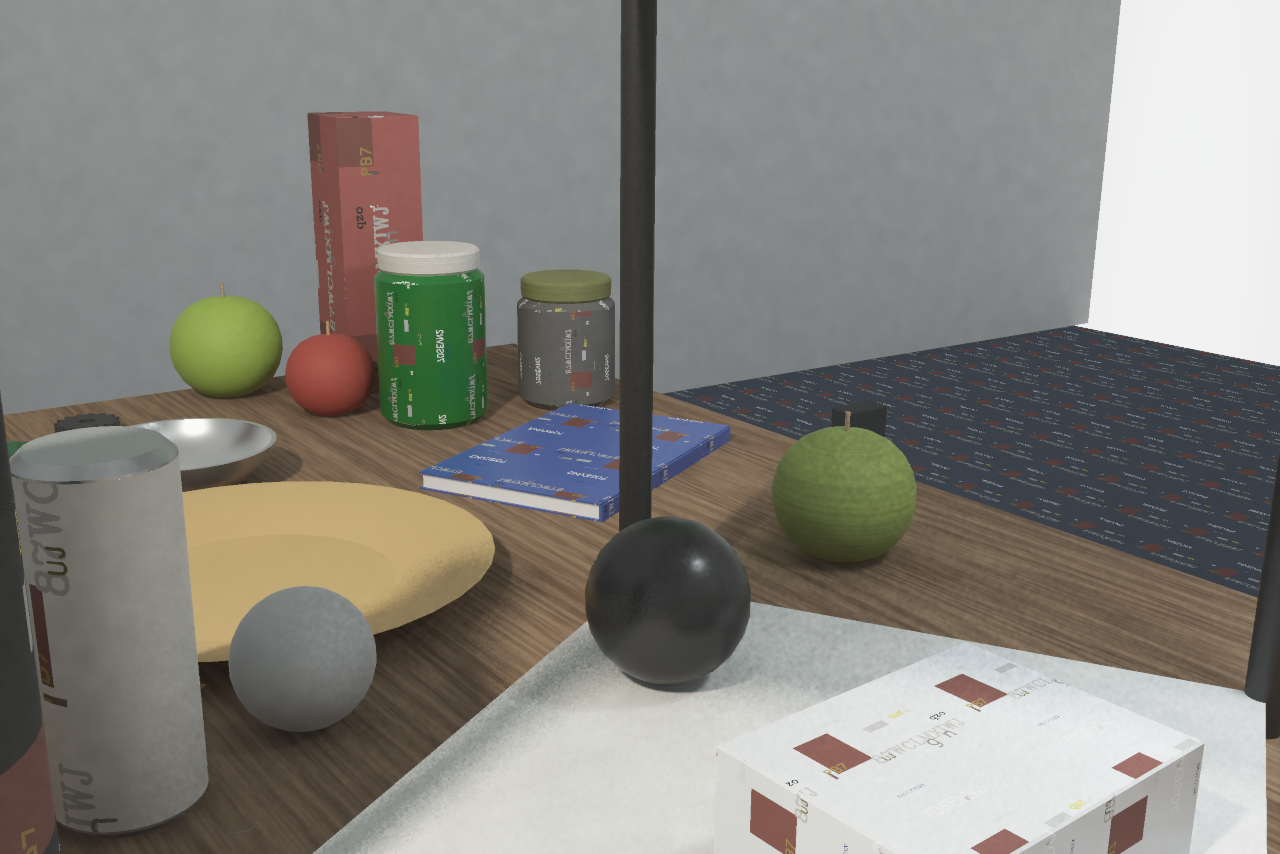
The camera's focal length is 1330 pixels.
> Report the depth value at the box located at <360, 210>. Measure in mm.
998 millimetres
> Report the depth value at point <917, 188>. Measure in mm.
4825 millimetres
> Report the depth value at point <112, 417>. Measure in mm.
932 millimetres
> Report the depth value at the ball located at <667, 600>. Measure in mm.
499 millimetres
> Report the depth value at point <609, 91>. Measure in mm.
4000 millimetres
> Report the depth value at point <209, 485>. Measure in mm.
771 millimetres
